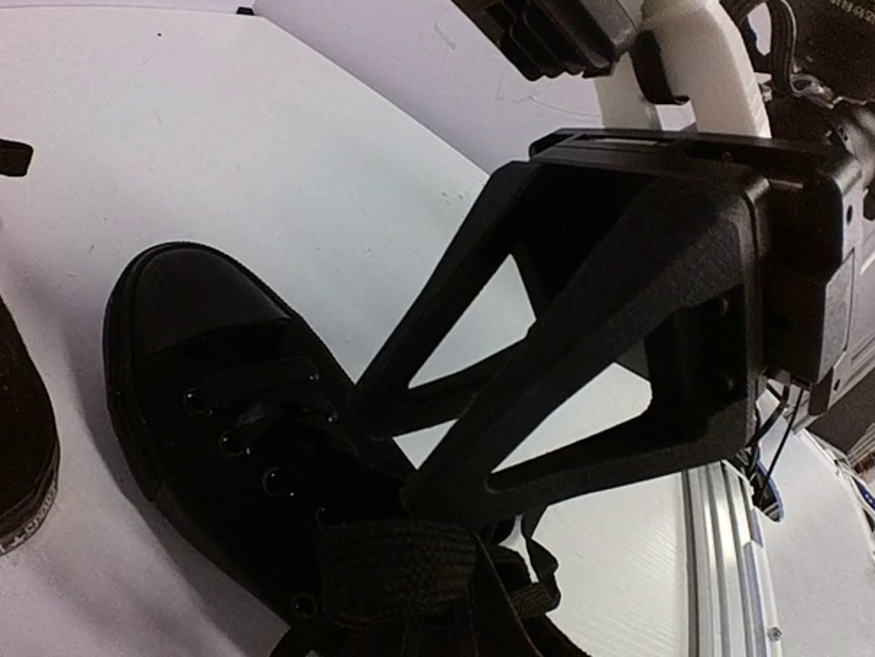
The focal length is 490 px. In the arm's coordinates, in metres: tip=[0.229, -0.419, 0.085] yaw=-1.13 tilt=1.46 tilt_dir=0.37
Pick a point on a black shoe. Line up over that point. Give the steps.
Black shoe: at (227, 395)
Spot straight below the gripper: (446, 550)
Offset right in the image ~ -0.054 m
Offset up in the image ~ 0.042 m
Image right, in the arm's axes = (cos(yaw), sin(yaw)) = (cos(-1.13), sin(-1.13)) = (0.427, -0.904)
Image up, in the arm's axes = (-sin(yaw), cos(yaw)) = (0.904, 0.427)
Move = offset right * image right + offset up * image up = -0.054 * (0.427, -0.904) + 0.042 * (0.904, 0.427) = (0.015, 0.067) m
Target = tip + move = (0.229, -0.419) + (0.015, 0.067) = (0.244, -0.352) m
Length of the move = sqrt(0.015**2 + 0.067**2) = 0.069 m
Lined up already (within 0.02 m)? 0.069 >= 0.02, so no
